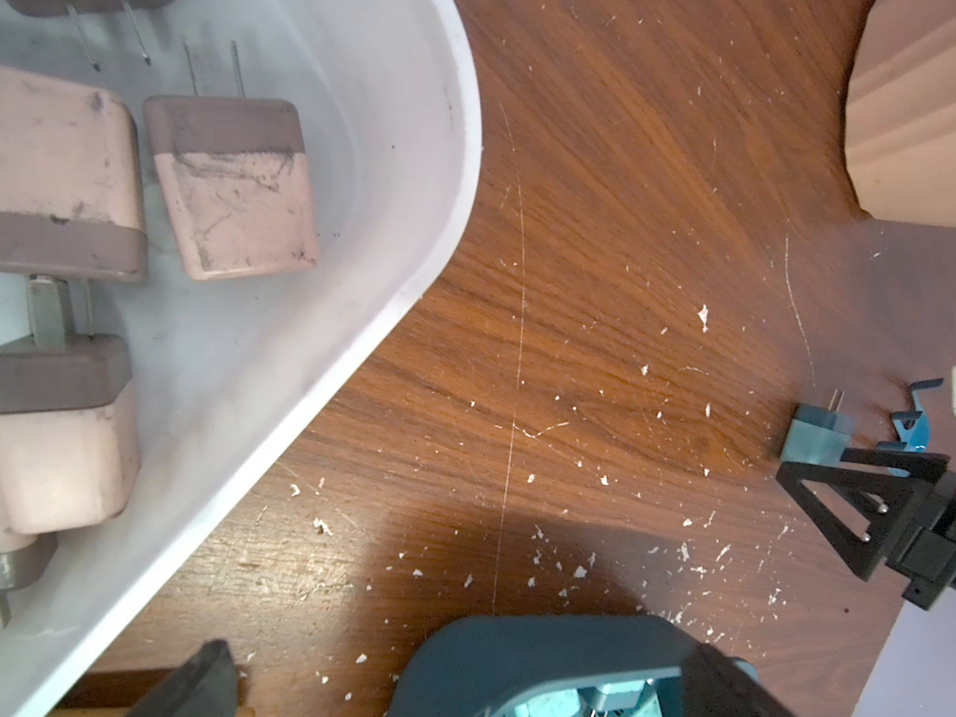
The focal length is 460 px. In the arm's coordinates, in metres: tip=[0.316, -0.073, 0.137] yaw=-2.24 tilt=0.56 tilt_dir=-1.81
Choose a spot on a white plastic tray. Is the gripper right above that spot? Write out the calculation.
White plastic tray: at (346, 26)
Where the gripper would land: (317, 447)
Gap right in the image ≈ 0.013 m
Gap up in the image ≈ 0.138 m
Image right, in the arm's axes = (cos(yaw), sin(yaw)) = (cos(-2.24), sin(-2.24)) = (-0.620, -0.784)
Image up, in the arm's axes = (-sin(yaw), cos(yaw)) = (0.784, -0.620)
Move = gap right × image right + gap up × image up = 0.013 × (-0.620, -0.784) + 0.138 × (0.784, -0.620) = (0.100, -0.096) m
Target = tip + move = (0.316, -0.073) + (0.100, -0.096) = (0.416, -0.169) m
Length of the move = √(0.100² + (-0.096)²) = 0.139 m
Lined up (within 0.02 m)? 0.139 ≥ 0.02, so no
